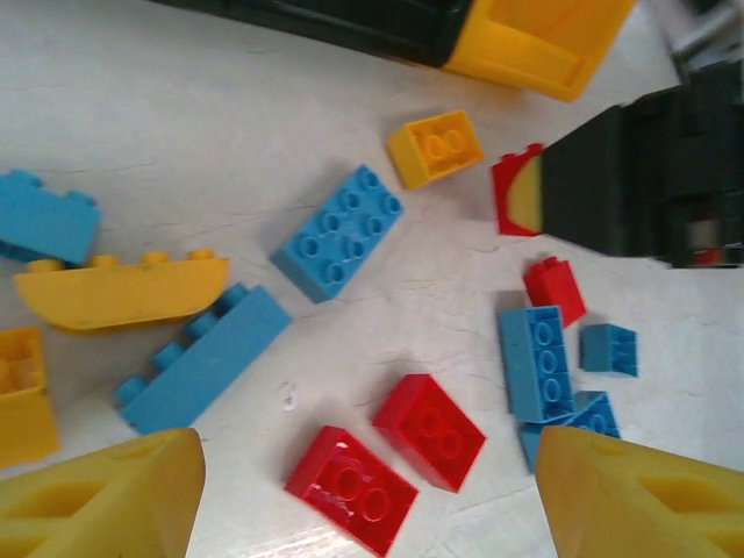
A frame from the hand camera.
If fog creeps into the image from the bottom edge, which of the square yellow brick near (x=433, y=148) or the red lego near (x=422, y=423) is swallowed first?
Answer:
the red lego
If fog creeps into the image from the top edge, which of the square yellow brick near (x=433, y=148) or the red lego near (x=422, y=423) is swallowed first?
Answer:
the square yellow brick
